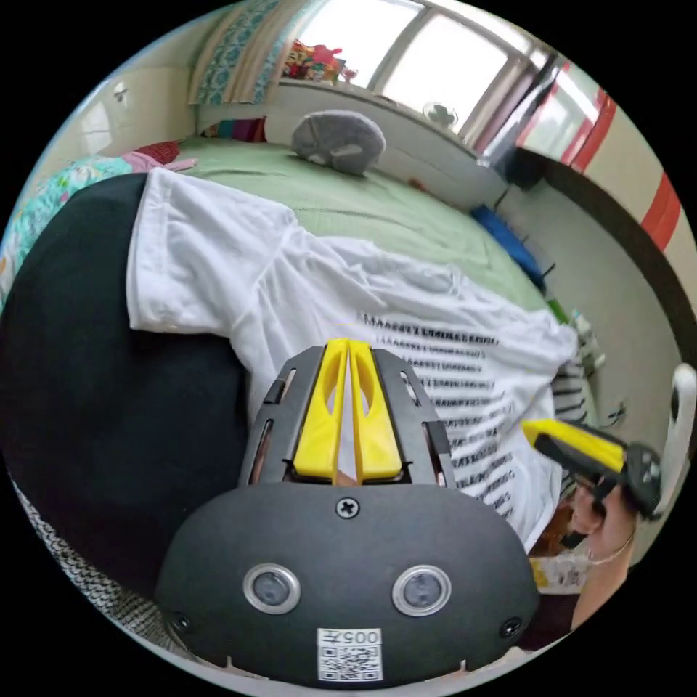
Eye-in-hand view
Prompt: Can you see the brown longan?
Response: no

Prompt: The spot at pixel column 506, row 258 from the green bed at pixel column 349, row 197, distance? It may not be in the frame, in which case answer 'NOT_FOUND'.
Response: I get 1089 mm.

